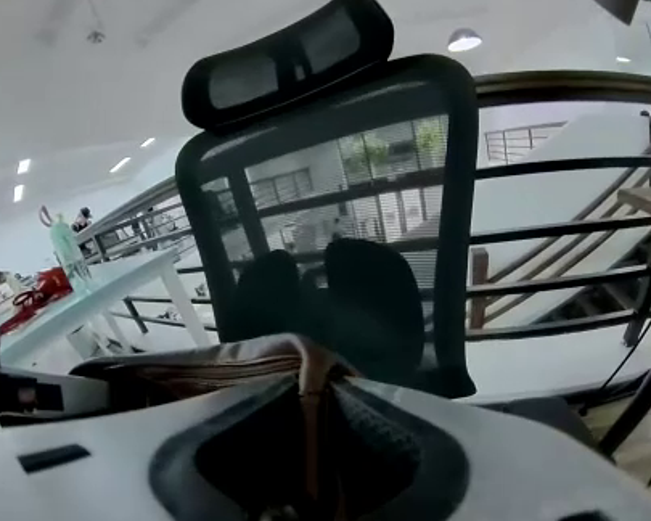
**Give me the range from the camera to the point at (254, 269). Tell me briefly.**
Maybe 39.8 centimeters.

**I'm trying to figure out if the point at (439, 103) or the chair at (325, 159) is closer to the camera. Which? Tell me briefly.**
Closer: the point at (439, 103)

**Work out how far the point at (229, 320) is from the camera's viewpoint. Tell me briefly.**
Somewhere near 42.6 centimeters.

**For this image, determine the depth of the point at (449, 378). Tell me briefly.**
Depth: 33.1 centimeters.

**The point at (111, 216) or the point at (502, 225): which one is farther away from the camera? Tell me briefly.**
It's the point at (111, 216).

**Based on this photo, what's the distance between the point at (502, 225) and the point at (254, 269)? Tell me briefly.**
~68.4 centimeters

